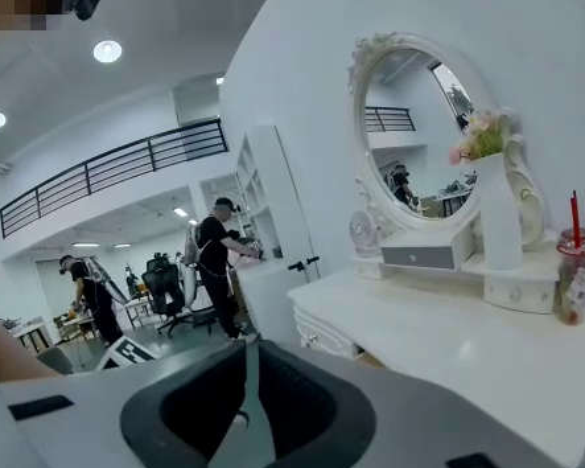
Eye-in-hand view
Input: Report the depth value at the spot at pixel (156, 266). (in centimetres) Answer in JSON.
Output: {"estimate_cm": 229}
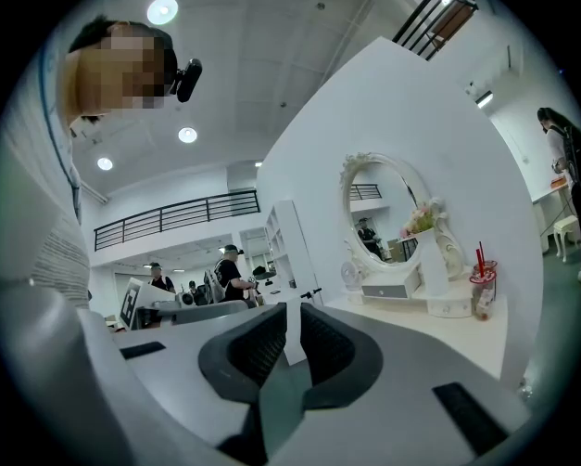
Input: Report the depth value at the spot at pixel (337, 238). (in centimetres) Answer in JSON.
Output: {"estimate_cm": 112}
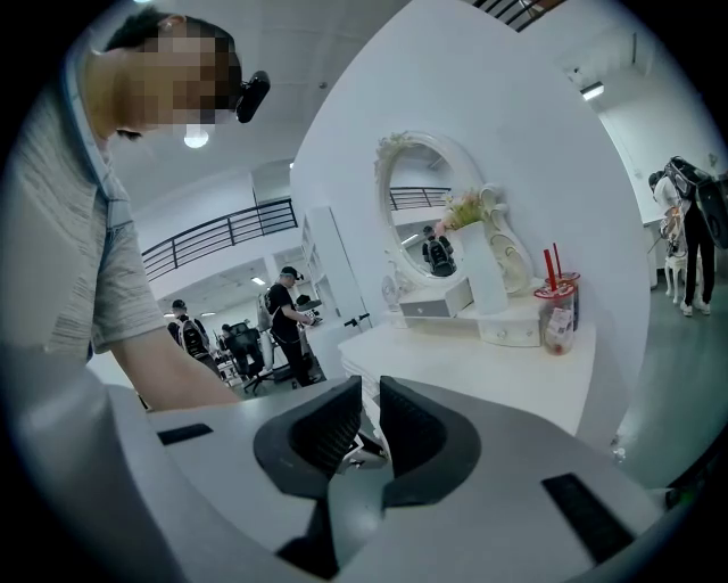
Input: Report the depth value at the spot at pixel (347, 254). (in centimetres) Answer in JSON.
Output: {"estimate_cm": 164}
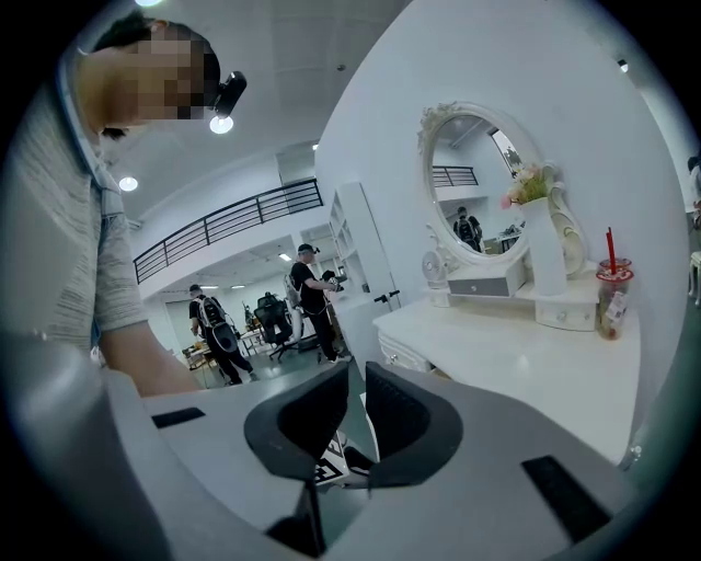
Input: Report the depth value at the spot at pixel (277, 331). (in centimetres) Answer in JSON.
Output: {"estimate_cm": 260}
